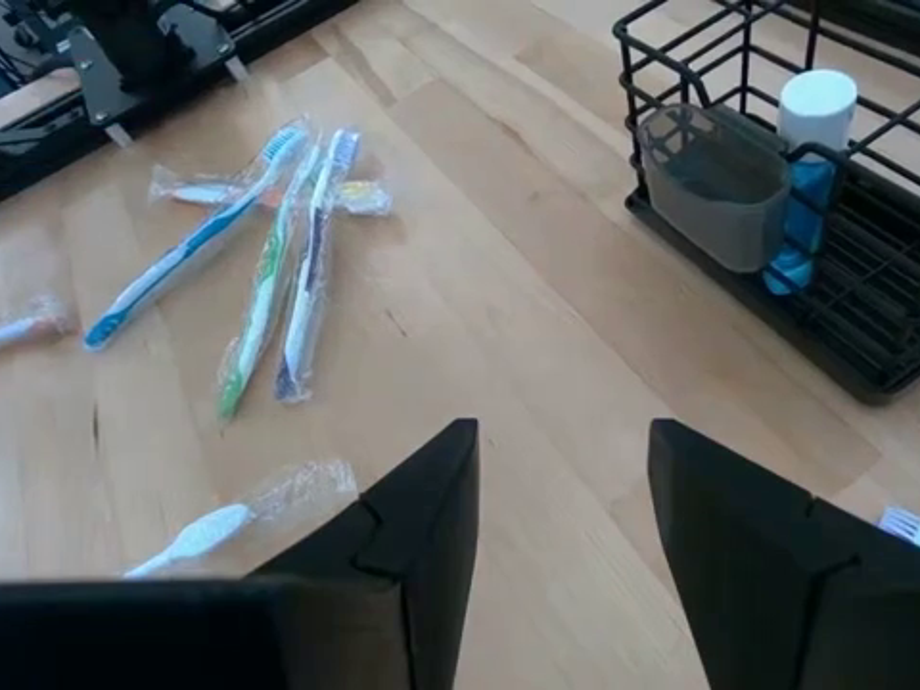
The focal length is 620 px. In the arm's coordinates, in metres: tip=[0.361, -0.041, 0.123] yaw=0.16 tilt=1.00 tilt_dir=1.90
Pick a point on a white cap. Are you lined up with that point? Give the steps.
White cap: at (819, 92)
Where the gripper would land if lowered vertically: (645, 613)
Error right in the image ~ 0.080 m
Error up in the image ~ 0.129 m
Image right, in the arm's axes = (cos(yaw), sin(yaw)) = (cos(0.16), sin(0.16)) = (0.987, 0.159)
Image up, in the arm's axes = (-sin(yaw), cos(yaw)) = (-0.159, 0.987)
Move = error right * image right + error up * image up = 0.080 * (0.987, 0.159) + 0.129 * (-0.159, 0.987) = (0.058, 0.140) m
Goal = tip + move = (0.361, -0.041) + (0.058, 0.140) = (0.419, 0.099) m
Length of the move = sqrt(0.058**2 + 0.140**2) = 0.152 m
Lined up (within 0.02 m)? 0.152 >= 0.02, so no
